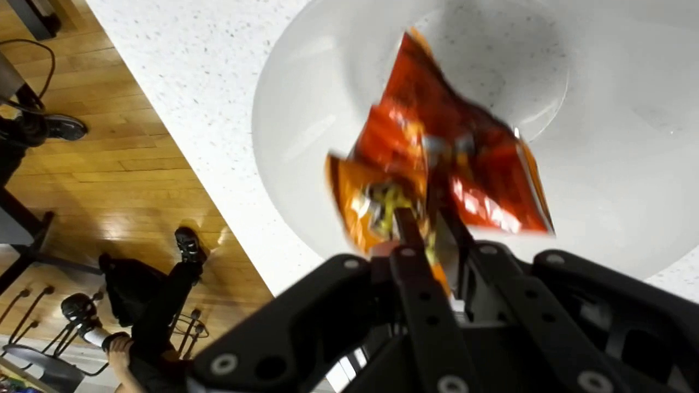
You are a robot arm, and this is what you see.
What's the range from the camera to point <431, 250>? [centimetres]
16.5 centimetres
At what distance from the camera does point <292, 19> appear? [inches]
8.9 inches
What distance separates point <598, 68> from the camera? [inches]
8.1 inches
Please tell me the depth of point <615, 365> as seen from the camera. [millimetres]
78 millimetres
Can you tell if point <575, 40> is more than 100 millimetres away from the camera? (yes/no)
yes
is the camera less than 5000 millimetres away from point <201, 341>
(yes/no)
yes
